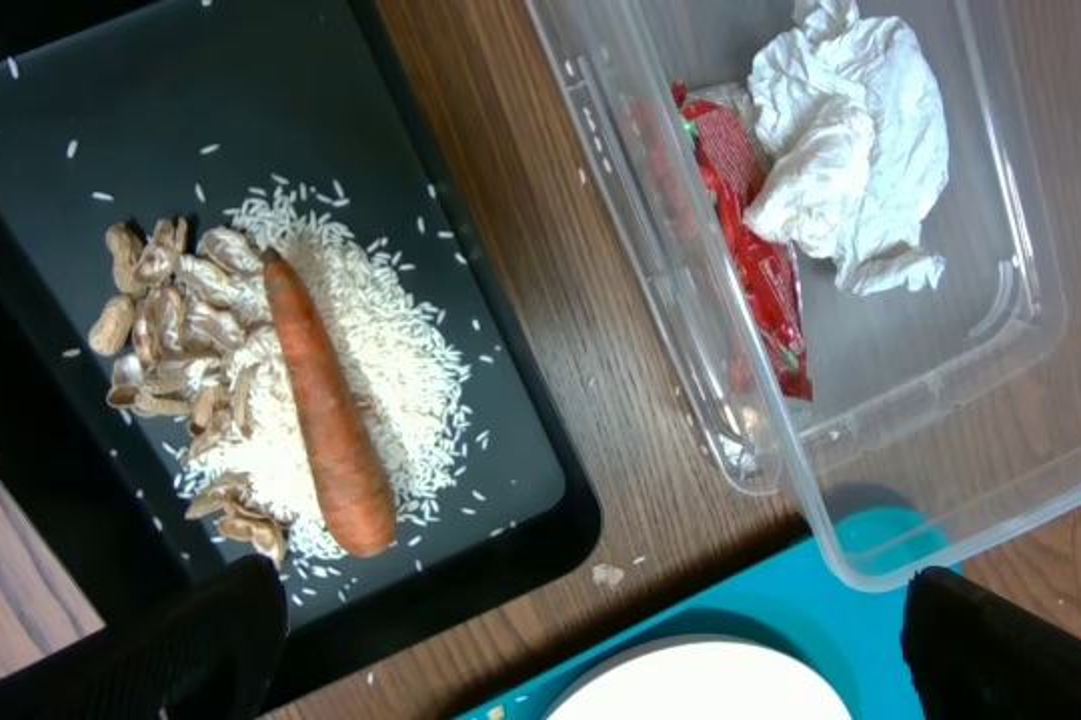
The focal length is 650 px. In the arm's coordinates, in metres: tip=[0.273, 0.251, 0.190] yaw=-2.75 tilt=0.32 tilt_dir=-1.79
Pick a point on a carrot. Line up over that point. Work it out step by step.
Carrot: pixel (351, 483)
Where the gripper would land: (512, 355)
Offset right in the picture ~ -0.065 m
Offset up in the picture ~ -0.046 m
Picture right, in the arm's axes = (cos(yaw), sin(yaw)) = (cos(-2.75), sin(-2.75)) = (-0.924, -0.382)
Picture up, in the arm's axes = (-sin(yaw), cos(yaw)) = (0.382, -0.924)
Move = offset right * picture right + offset up * picture up = -0.065 * (-0.924, -0.382) + (-0.046) * (0.382, -0.924) = (0.042, 0.067) m
Target = tip + move = (0.273, 0.251) + (0.042, 0.067) = (0.315, 0.318) m
Distance to move = sqrt(0.042**2 + 0.067**2) = 0.079 m
Lined up before moving (within 0.02 m)? 0.079 >= 0.02, so no
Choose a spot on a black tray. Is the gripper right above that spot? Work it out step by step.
Black tray: pixel (281, 83)
Where the gripper would land: (512, 355)
Offset right in the picture ~ -0.087 m
Offset up in the picture ~ 0.107 m
Picture right, in the arm's axes = (cos(yaw), sin(yaw)) = (cos(-2.75), sin(-2.75)) = (-0.924, -0.382)
Picture up, in the arm's axes = (-sin(yaw), cos(yaw)) = (0.382, -0.924)
Move = offset right * picture right + offset up * picture up = -0.087 * (-0.924, -0.382) + 0.107 * (0.382, -0.924) = (0.121, -0.066) m
Target = tip + move = (0.273, 0.251) + (0.121, -0.066) = (0.394, 0.185) m
Distance to move = sqrt(0.121**2 + (-0.066)**2) = 0.138 m
Lined up (within 0.02 m)? 0.138 >= 0.02, so no
